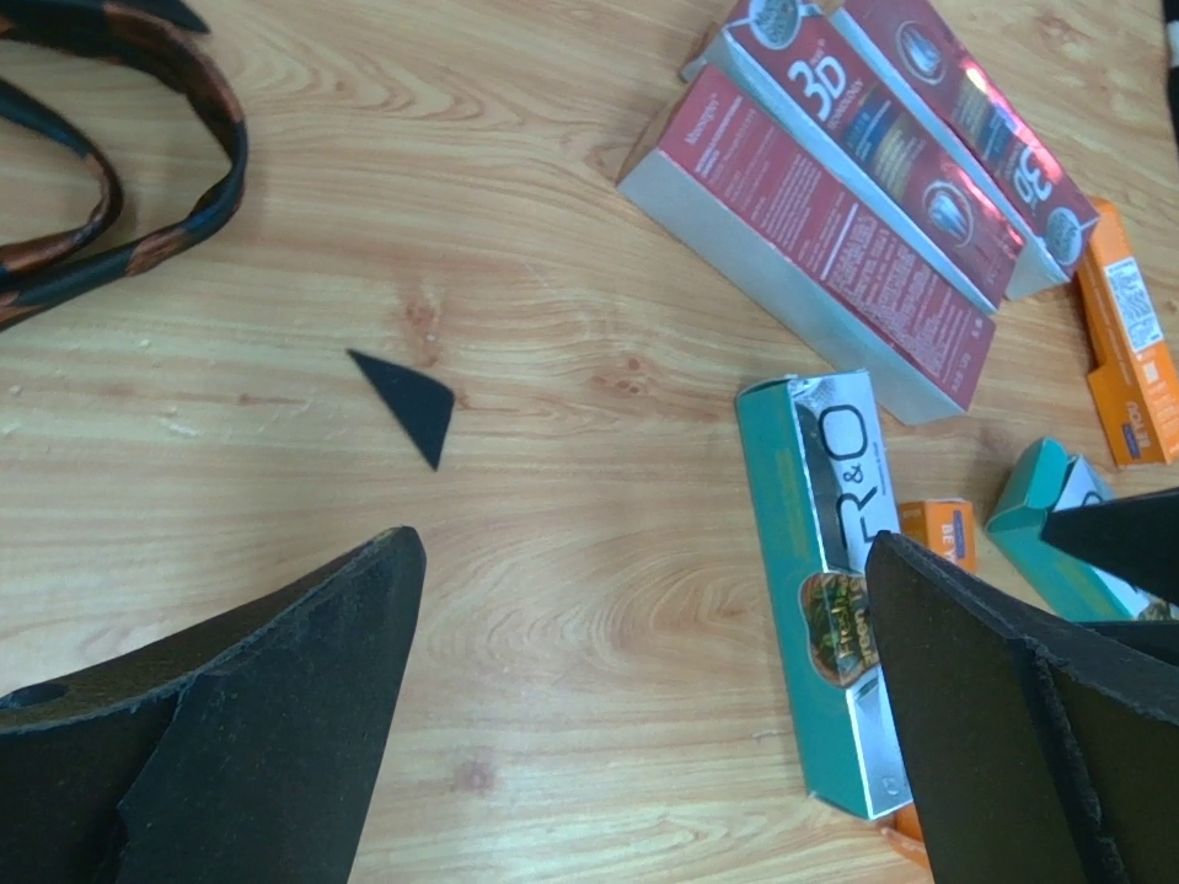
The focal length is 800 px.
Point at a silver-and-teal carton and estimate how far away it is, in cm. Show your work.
Pixel: (820, 572)
Endpoints: (800, 376), (879, 818)
Apparent span = √((879 − 800)² + (818 − 376)²) = 449 px
Actual span ≈ 18.7 cm
Distance = focal length × actual span ÷ apparent span = 800 × 18.7 ÷ 449 = 33.3 cm
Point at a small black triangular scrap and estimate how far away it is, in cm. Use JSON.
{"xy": [411, 401], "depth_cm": 30.4}
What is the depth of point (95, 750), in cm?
6.0
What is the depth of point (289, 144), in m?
0.297
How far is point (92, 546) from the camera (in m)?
0.251
